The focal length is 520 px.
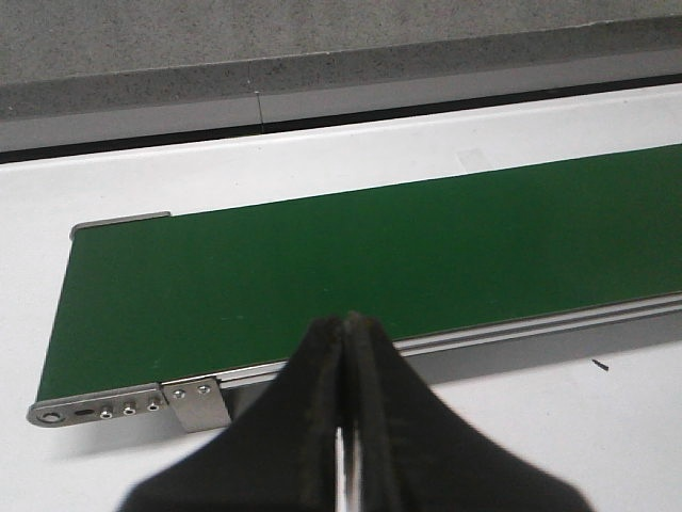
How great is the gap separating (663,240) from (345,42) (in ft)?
1.165

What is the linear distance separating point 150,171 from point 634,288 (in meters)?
0.471

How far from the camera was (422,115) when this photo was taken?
2.075 ft

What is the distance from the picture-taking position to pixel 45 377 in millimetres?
330

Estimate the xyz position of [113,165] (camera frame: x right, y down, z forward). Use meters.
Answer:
(-0.251, -0.073, 0.578)

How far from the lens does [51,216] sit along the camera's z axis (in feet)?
1.726

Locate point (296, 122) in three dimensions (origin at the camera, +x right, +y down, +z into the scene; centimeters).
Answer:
(-5.3, -13.0, 61.8)

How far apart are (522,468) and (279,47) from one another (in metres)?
0.546

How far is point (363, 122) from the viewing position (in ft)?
2.072

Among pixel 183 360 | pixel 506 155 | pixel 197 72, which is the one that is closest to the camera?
pixel 183 360

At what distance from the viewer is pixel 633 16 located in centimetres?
57.6

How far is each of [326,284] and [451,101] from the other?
352 mm

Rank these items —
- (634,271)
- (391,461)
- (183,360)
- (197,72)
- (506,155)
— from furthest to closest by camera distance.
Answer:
1. (506,155)
2. (197,72)
3. (634,271)
4. (183,360)
5. (391,461)

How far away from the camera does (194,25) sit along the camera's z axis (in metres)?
0.588

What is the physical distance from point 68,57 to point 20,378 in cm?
32.6

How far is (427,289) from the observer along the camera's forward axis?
1.215 feet

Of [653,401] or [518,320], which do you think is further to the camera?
[653,401]

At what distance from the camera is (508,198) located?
431 millimetres

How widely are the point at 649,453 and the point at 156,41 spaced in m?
0.579

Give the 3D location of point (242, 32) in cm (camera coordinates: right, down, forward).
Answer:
(-10.9, -21.9, 57.6)

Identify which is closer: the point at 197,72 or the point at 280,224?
the point at 280,224

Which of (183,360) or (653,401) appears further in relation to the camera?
(653,401)

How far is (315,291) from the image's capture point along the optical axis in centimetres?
37.2
